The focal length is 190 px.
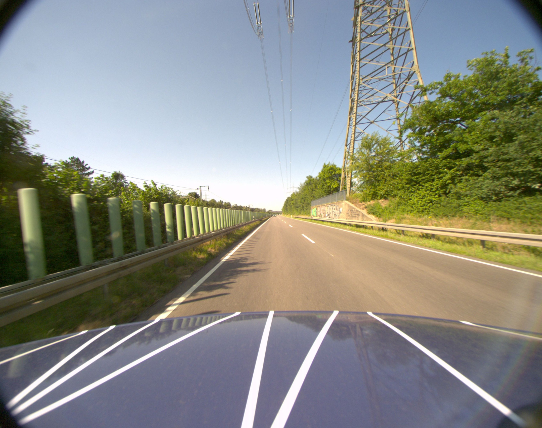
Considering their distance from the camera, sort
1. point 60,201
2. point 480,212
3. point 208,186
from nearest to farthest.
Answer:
point 60,201 < point 480,212 < point 208,186

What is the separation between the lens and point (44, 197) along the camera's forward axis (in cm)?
430

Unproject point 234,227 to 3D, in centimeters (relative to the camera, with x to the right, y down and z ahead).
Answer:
(-304, 92, 1541)

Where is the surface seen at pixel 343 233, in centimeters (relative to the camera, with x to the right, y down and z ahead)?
(534, 128, 1427)

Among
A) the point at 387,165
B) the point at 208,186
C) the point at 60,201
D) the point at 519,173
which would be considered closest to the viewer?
the point at 60,201

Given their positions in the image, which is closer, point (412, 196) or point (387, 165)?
point (412, 196)

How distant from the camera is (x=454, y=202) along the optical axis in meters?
11.0

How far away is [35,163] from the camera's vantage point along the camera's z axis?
13.8ft

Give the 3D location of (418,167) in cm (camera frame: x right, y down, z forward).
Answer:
(1054, -351, 1372)

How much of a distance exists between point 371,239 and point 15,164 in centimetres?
1360

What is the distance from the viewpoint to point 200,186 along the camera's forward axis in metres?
33.0

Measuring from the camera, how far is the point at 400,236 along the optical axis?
35.7 ft

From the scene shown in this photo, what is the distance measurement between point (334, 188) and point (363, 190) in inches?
746

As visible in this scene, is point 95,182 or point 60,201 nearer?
point 60,201

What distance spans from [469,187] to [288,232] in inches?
451

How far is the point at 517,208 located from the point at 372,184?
1116 centimetres

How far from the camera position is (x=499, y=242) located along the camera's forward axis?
5742mm

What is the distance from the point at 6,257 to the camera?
3418 millimetres

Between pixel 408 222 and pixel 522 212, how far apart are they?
5.67 m

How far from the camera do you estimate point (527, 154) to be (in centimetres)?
822

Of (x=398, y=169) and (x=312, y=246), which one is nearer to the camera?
(x=312, y=246)

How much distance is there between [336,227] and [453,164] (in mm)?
9886

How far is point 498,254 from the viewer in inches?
254
